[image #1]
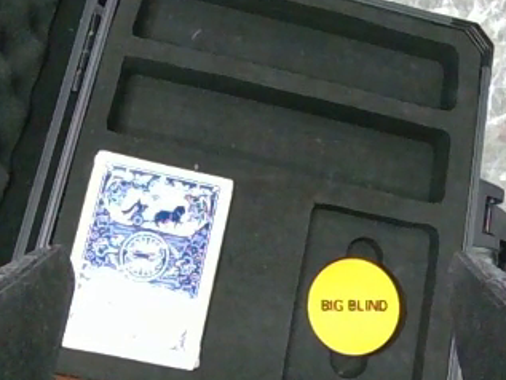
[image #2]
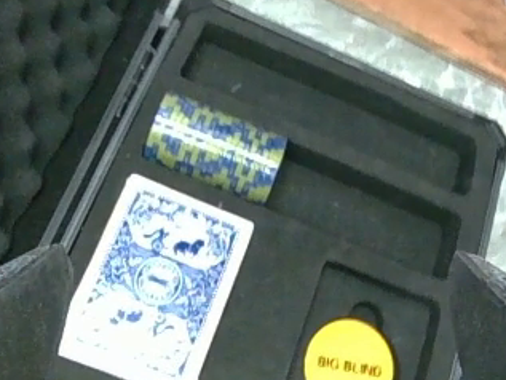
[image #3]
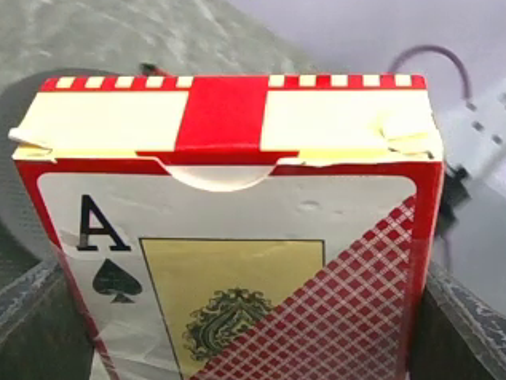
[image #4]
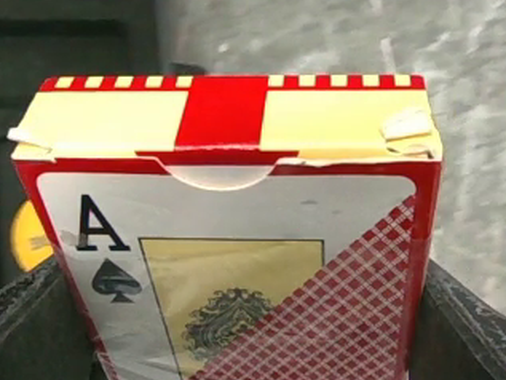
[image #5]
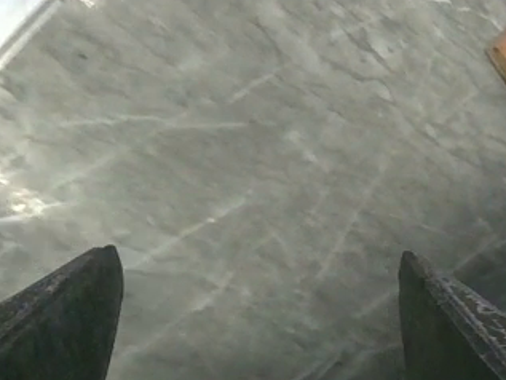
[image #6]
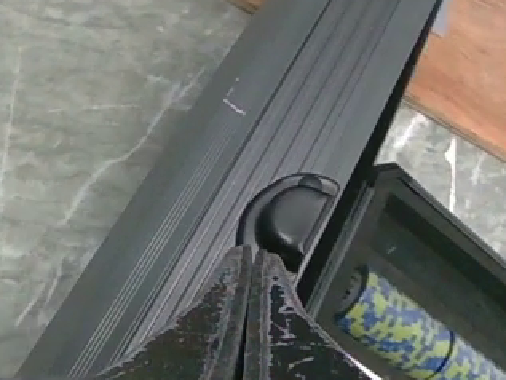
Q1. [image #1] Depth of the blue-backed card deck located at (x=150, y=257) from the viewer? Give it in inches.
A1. approximately 12.6 in

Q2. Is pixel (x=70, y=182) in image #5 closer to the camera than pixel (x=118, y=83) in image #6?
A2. yes

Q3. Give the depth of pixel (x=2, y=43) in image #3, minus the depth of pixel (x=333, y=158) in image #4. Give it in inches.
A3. 20.0 in

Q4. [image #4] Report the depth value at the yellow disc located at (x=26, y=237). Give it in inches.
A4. approximately 12.6 in

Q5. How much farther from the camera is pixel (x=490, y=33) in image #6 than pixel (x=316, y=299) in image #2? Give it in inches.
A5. 7.8 in

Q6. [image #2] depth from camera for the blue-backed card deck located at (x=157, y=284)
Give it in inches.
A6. approximately 12.8 in

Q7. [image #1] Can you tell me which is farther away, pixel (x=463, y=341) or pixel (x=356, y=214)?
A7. pixel (x=356, y=214)

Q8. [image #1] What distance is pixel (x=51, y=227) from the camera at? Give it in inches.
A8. approximately 12.7 in

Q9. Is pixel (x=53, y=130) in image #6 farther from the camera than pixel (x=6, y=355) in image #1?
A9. yes

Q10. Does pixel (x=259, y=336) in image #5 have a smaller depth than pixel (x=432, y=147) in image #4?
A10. no

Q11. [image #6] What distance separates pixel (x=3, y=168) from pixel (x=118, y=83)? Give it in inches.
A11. approximately 3.2 in

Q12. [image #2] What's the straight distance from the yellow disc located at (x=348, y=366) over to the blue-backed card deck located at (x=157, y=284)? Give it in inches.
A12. approximately 4.2 in

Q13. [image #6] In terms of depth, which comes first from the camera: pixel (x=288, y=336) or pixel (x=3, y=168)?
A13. pixel (x=288, y=336)

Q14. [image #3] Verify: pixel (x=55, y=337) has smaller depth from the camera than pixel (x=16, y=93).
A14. yes

